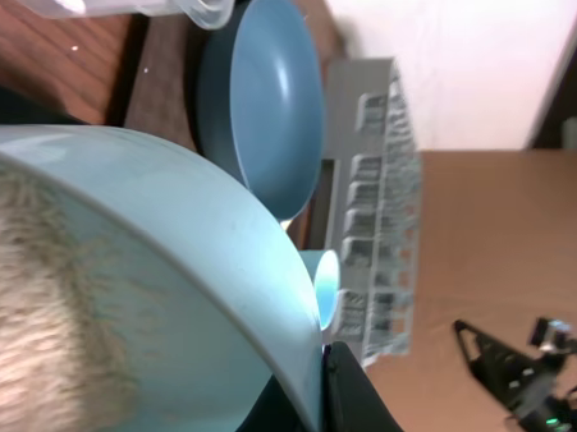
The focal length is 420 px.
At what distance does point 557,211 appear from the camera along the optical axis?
101.0 centimetres

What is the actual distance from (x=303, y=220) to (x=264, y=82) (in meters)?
0.208

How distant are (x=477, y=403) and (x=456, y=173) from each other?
598 mm

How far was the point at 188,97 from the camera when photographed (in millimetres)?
332

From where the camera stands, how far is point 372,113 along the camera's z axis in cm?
59.9

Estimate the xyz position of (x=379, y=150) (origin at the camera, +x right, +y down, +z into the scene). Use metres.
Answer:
(0.129, -0.093, 0.582)

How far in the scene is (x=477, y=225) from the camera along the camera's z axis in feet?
3.538

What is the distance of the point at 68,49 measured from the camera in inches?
9.30

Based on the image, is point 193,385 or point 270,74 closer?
point 193,385

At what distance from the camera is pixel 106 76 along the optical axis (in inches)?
10.30

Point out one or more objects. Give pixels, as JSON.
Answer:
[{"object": "bowl", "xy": [159, 242]}]

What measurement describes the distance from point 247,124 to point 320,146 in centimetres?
9.3

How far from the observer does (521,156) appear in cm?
107.0

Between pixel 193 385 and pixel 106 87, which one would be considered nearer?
pixel 193 385

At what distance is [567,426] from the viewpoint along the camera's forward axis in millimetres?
468

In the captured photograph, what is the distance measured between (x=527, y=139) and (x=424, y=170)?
275mm

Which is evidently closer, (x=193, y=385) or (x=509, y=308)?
(x=193, y=385)

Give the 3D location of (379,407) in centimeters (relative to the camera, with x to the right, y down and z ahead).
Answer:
(1.4, 2.9, 6.2)
